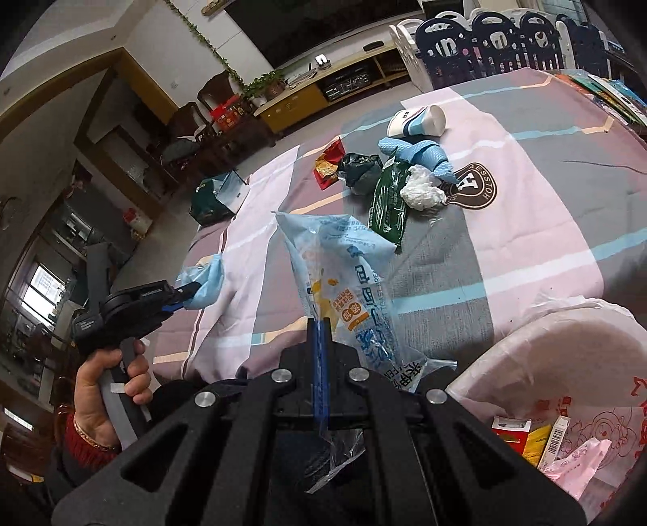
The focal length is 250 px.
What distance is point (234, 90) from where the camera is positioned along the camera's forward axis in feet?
7.160

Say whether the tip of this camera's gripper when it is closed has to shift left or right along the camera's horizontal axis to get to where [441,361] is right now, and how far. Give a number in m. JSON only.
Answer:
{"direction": "right", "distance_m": 0.095}

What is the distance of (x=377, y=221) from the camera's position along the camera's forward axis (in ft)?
0.869

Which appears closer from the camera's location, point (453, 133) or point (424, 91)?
point (453, 133)

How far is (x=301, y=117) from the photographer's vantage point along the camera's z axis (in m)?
2.057

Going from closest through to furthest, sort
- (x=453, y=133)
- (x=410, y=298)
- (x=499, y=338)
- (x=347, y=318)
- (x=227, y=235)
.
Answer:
(x=347, y=318) < (x=499, y=338) < (x=410, y=298) < (x=453, y=133) < (x=227, y=235)

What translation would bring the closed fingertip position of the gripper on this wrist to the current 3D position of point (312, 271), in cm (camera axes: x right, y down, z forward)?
(-0.5, -3.2, 0.0)

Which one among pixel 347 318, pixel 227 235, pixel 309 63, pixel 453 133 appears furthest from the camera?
pixel 309 63

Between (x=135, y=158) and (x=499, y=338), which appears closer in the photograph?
(x=499, y=338)

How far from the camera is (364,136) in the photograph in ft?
1.454

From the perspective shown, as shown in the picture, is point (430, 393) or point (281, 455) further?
point (281, 455)

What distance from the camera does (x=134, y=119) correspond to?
311.7 cm

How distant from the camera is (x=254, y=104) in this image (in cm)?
206.1

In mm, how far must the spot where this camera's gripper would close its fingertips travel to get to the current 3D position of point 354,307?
21

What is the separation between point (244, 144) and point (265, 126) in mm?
644

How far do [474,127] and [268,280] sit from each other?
0.402 meters

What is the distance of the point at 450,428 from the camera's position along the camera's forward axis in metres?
0.053

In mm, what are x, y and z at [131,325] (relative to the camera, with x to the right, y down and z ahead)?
(-190, 63, 191)

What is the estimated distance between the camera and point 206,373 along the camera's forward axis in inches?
11.58

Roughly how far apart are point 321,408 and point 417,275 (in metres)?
0.184

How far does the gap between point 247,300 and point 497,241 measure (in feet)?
1.052

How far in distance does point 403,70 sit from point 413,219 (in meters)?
2.265

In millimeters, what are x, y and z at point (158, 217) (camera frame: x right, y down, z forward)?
(-2945, -828, 3782)

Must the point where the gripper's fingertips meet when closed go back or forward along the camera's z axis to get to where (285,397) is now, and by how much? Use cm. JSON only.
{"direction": "back", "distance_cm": 5.5}

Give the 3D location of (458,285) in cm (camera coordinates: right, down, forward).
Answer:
(12.5, 2.1, 20.0)

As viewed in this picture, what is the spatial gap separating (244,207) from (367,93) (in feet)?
6.929

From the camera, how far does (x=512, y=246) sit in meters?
0.186
